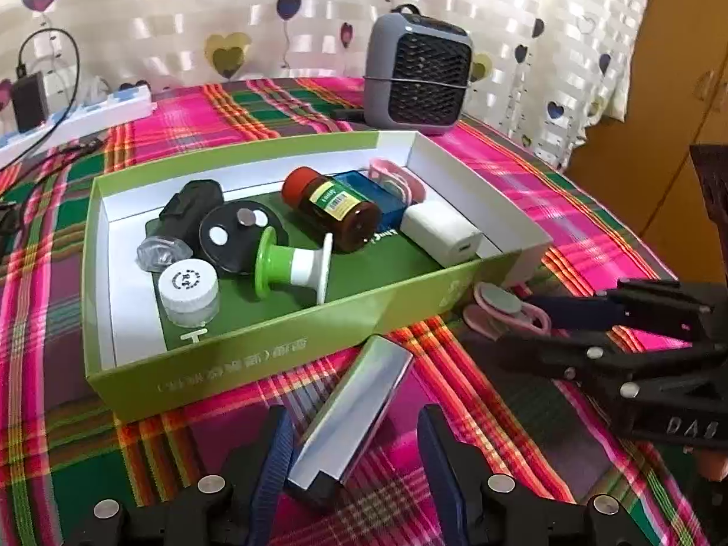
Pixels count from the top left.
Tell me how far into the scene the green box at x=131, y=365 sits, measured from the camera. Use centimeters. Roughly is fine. Looks like 10 centimeters.
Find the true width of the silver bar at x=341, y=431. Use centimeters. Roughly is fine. Roughly 2 centimeters.
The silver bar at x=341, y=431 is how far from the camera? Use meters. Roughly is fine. Depth: 0.13 meters.
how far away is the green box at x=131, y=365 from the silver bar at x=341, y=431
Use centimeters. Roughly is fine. Roughly 8 centimeters.
